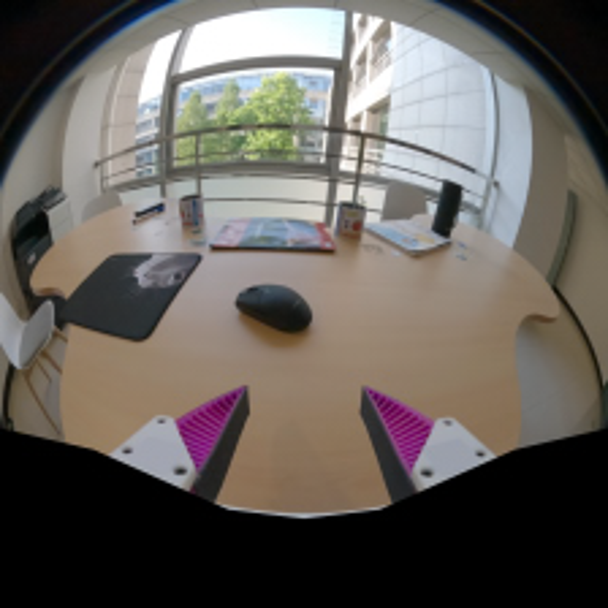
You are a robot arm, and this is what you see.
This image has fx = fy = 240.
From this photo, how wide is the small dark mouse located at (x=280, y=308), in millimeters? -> Something like 54 millimeters.
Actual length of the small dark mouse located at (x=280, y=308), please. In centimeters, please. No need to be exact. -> It's about 10 centimeters long.
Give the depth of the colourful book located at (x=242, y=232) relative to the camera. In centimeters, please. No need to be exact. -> Roughly 56 centimeters.
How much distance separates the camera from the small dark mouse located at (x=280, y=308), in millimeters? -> Looks like 304 millimeters.
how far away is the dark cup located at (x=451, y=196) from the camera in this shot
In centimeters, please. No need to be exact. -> I'd estimate 65 centimeters.
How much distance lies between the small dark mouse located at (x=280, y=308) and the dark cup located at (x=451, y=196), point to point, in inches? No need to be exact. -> Best guess: 30 inches.
